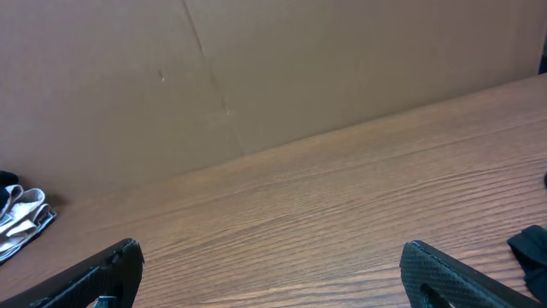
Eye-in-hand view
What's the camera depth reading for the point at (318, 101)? I'd say 23.5 inches.
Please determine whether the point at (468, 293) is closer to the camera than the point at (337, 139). Yes
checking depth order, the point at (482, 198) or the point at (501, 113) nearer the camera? I'd say the point at (482, 198).
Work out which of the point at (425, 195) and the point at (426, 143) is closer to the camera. The point at (425, 195) is nearer.
